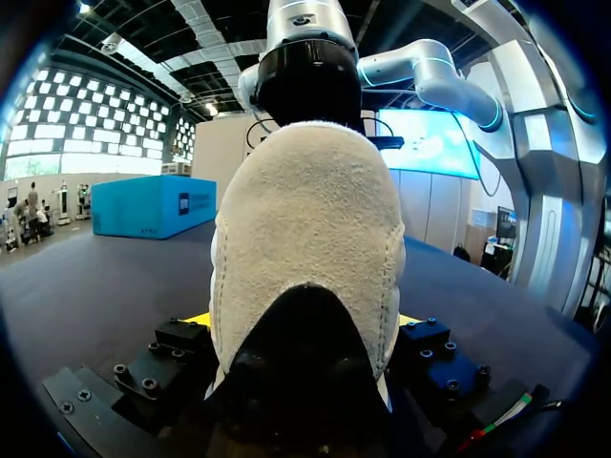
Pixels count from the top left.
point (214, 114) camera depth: 4.796 metres
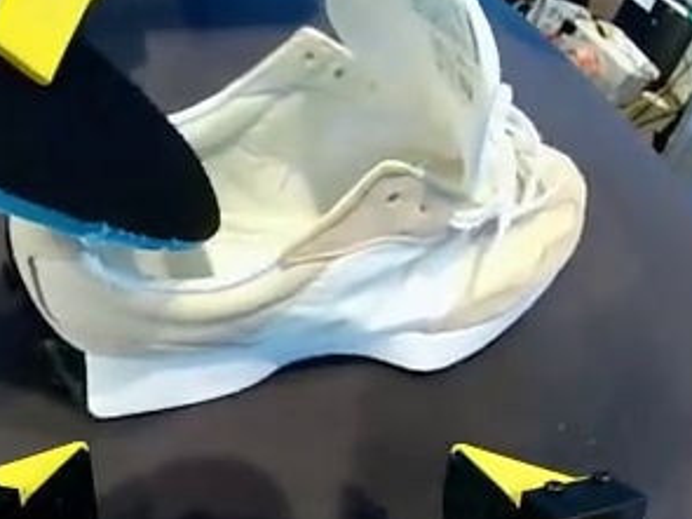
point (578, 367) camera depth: 0.259 metres
